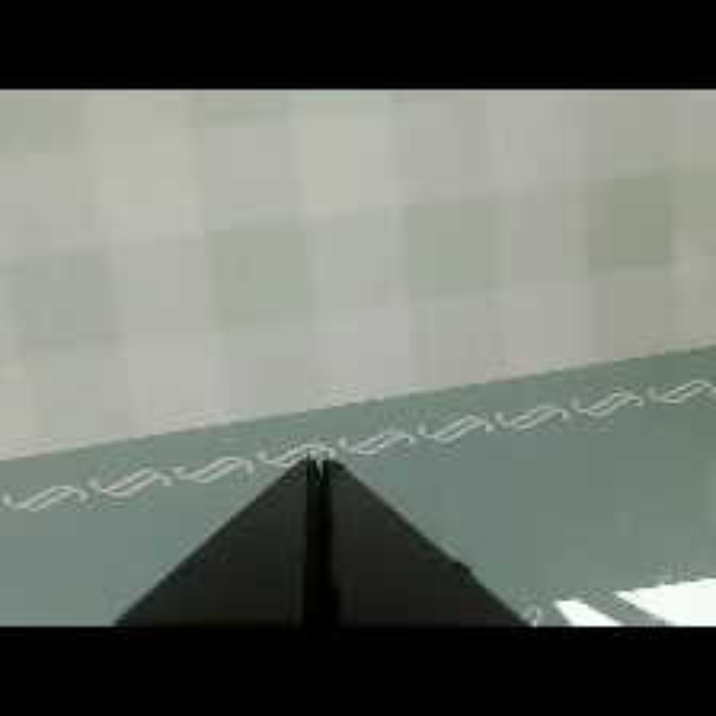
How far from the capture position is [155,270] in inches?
11.99

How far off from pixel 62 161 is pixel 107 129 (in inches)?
0.83

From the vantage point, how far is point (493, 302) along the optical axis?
325mm

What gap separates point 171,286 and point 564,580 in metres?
0.22

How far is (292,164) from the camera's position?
0.994 ft

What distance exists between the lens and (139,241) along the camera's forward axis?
302mm

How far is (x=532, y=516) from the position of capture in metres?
0.35

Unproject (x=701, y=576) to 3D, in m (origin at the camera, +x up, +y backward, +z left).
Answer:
(-0.098, -0.363, -0.174)

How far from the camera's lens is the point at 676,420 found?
1.135 ft

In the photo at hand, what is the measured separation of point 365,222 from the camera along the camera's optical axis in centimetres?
31.1

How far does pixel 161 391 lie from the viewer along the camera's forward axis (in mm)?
315

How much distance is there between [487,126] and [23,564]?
264 mm

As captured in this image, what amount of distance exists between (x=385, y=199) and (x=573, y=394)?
12.0 centimetres

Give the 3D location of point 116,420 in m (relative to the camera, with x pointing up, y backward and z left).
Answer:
(-0.020, -0.315, 0.089)

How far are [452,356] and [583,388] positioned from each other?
62 millimetres

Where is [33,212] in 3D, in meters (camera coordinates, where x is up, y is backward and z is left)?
(0.061, -0.295, 0.115)

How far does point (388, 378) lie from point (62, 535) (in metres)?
0.15

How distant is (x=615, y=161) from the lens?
319 millimetres
